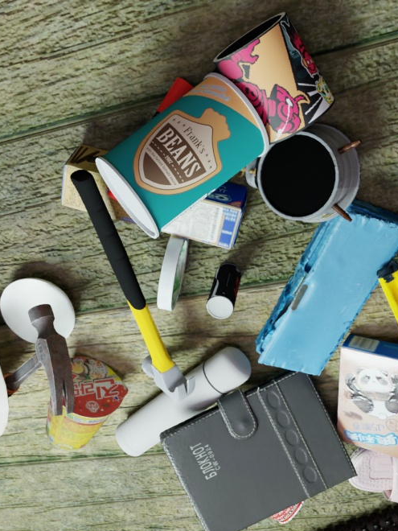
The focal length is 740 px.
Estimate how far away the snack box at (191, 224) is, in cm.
84.5
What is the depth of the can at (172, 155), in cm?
74.7
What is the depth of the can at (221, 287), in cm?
87.0
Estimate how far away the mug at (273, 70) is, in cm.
74.7
